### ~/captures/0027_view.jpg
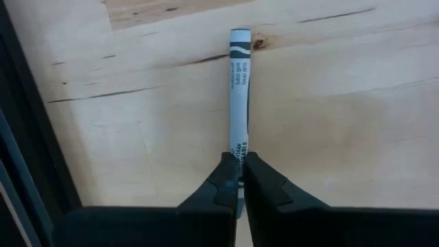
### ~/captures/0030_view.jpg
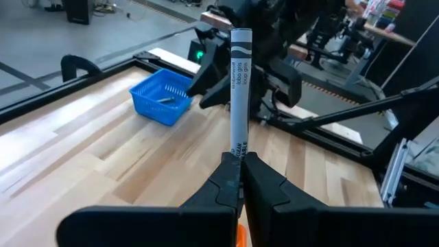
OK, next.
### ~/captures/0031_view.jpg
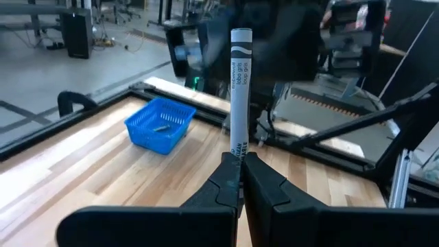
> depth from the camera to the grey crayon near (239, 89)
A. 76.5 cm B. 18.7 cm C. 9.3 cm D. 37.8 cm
C.
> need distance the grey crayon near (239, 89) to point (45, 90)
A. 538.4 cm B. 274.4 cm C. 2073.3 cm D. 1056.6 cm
B.
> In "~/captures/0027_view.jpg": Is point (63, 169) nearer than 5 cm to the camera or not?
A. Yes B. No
B.
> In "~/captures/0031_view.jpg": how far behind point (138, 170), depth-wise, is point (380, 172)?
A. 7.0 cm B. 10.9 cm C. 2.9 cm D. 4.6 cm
B.
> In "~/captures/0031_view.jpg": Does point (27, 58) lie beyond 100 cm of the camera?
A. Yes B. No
A.
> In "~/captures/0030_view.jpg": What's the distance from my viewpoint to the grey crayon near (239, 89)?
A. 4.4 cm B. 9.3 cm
B.
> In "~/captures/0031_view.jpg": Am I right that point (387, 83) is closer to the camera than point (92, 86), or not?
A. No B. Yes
A.
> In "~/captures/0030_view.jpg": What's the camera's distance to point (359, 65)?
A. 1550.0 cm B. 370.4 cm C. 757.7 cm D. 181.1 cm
B.
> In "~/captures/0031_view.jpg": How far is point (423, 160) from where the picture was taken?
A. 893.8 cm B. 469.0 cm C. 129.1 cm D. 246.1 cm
D.
